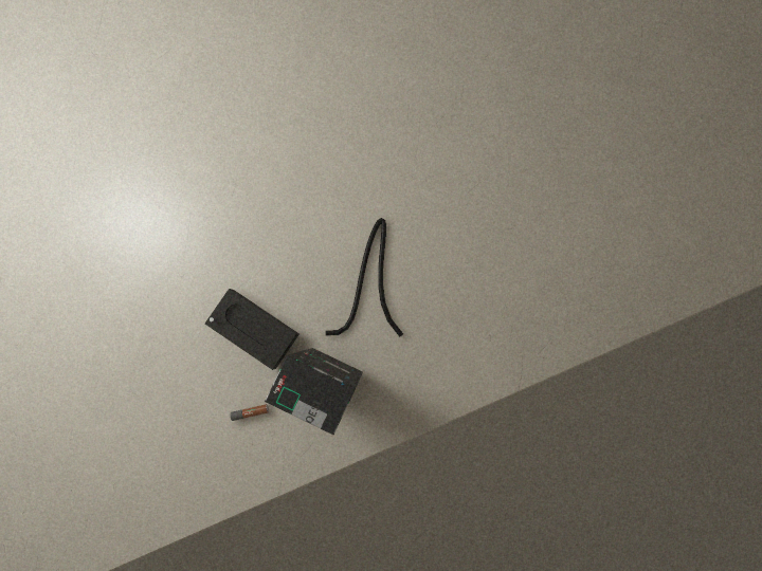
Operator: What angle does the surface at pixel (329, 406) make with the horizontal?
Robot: 0°
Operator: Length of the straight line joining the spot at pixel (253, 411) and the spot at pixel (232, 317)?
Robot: 11.4 centimetres
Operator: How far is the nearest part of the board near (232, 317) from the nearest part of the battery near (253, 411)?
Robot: 4.2 centimetres
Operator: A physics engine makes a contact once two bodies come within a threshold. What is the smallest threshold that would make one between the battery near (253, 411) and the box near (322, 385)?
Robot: 4.3 centimetres
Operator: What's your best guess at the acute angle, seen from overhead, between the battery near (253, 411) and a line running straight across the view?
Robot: 13°
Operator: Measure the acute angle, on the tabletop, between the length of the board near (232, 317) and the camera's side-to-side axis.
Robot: 34°
